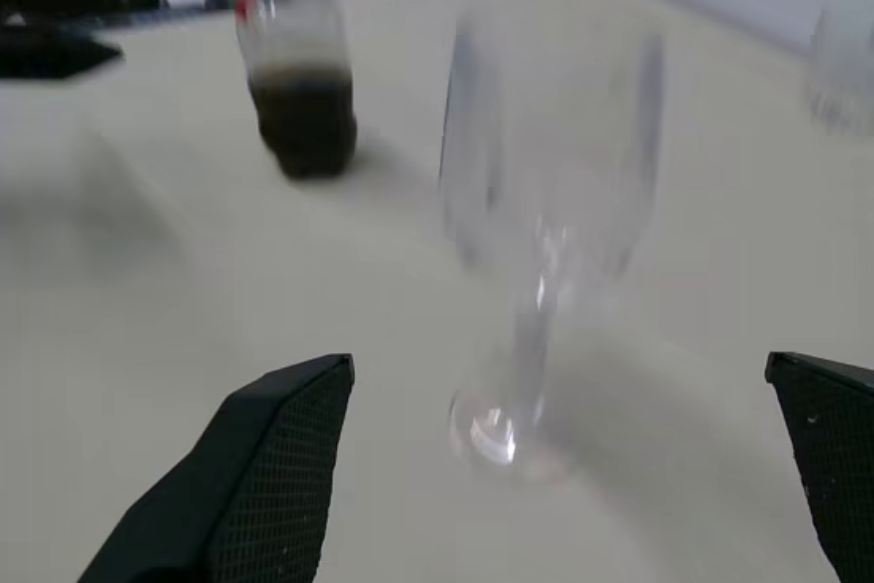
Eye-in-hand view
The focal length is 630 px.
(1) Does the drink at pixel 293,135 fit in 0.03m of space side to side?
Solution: Nope.
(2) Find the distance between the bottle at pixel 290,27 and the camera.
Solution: 37cm.
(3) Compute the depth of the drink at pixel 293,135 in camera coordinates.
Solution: 40cm.
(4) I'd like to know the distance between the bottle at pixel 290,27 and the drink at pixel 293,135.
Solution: 6cm.
